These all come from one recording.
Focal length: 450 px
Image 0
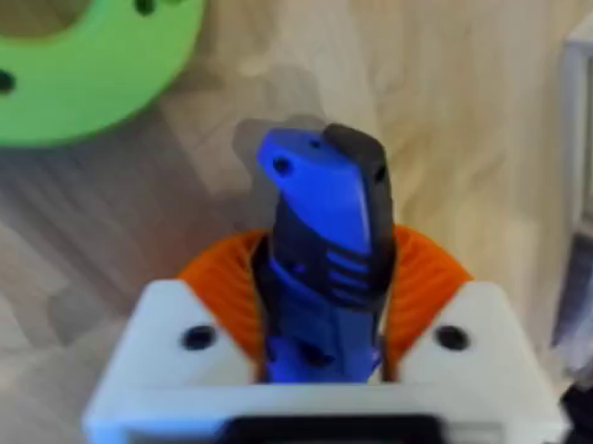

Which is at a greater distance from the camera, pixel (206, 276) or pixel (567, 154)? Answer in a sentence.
That would be pixel (567, 154).
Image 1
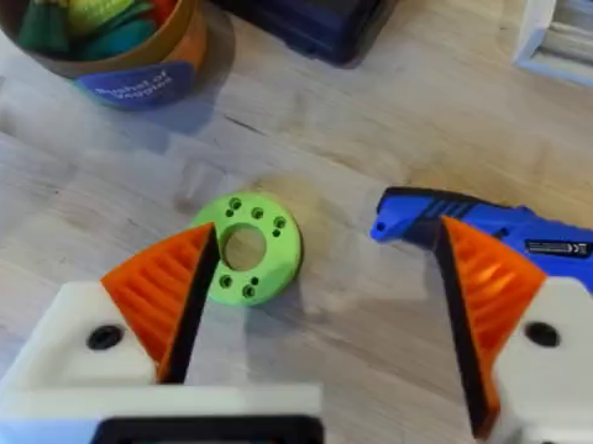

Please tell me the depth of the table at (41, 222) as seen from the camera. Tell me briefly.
38.4 centimeters.
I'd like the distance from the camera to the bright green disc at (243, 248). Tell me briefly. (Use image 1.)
Roughly 36.5 centimeters.
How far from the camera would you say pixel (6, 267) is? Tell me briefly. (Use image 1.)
Maybe 37.8 centimeters.
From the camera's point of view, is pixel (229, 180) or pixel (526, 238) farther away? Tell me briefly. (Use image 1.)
Farther: pixel (229, 180)
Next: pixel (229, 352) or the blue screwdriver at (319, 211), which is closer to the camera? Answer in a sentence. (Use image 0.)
Pixel (229, 352) is nearer the lens.
